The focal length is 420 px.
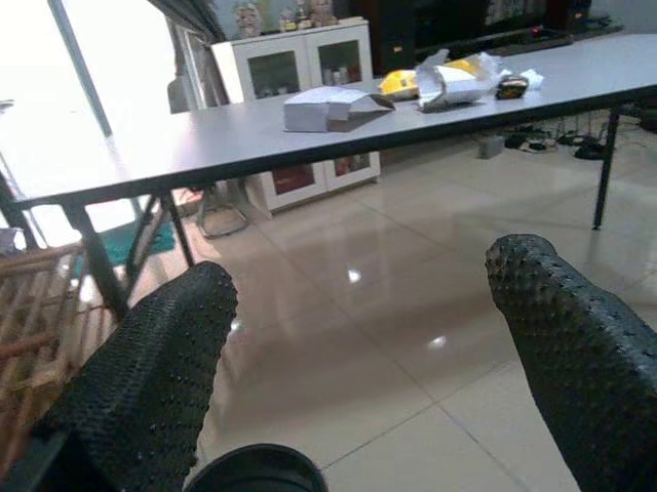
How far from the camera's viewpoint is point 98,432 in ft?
0.215

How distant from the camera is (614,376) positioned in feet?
0.200

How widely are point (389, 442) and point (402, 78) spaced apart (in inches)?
31.44

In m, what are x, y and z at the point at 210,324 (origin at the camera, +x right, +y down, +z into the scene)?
(-0.025, 0.016, 0.088)

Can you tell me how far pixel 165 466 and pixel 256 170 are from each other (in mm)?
626

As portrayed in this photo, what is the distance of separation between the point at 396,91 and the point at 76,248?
0.844 m

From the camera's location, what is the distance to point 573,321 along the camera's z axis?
7.1 centimetres

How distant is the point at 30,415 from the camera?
71.6cm

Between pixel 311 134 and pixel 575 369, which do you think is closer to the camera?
pixel 575 369

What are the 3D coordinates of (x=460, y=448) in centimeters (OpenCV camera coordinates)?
(27.8, 43.5, 90.3)

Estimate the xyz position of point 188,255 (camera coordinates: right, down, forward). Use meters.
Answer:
(-0.456, 0.026, 1.324)

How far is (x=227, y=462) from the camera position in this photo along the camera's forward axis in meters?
0.755

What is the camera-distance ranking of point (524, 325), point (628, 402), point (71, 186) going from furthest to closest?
point (71, 186) → point (524, 325) → point (628, 402)

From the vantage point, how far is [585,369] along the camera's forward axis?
66mm

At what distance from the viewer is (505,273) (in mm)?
98

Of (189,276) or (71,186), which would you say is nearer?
(189,276)

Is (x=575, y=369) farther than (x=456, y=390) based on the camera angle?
No

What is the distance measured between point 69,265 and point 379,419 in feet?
2.686

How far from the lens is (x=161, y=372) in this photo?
66 mm

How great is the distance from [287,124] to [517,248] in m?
0.702

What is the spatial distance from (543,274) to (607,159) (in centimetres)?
166.9

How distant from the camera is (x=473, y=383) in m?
1.042

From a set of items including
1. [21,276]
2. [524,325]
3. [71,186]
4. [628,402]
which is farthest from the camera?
[21,276]
